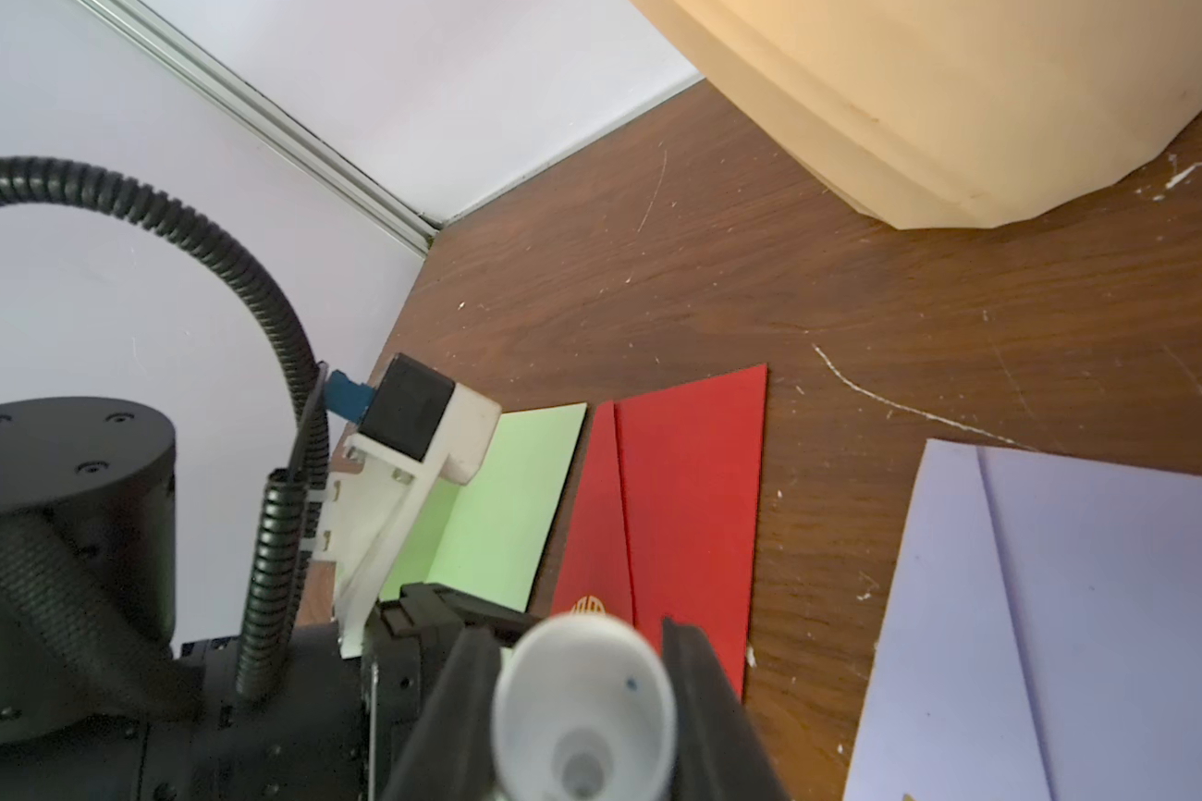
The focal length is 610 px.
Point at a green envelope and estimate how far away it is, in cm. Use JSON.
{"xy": [472, 547], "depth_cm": 41.0}
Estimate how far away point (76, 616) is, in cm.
14.1
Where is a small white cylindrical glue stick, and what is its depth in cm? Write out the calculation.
Pixel: (583, 693)
Endpoints: (492, 739), (676, 739)
Apparent size = 676 - 492 = 184 px
True size ≈ 2.0 cm
Distance = focal length · true size / apparent size = 610 · 2.0 / 184 = 6.6 cm
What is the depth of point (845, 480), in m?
0.249
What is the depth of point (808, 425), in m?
0.276
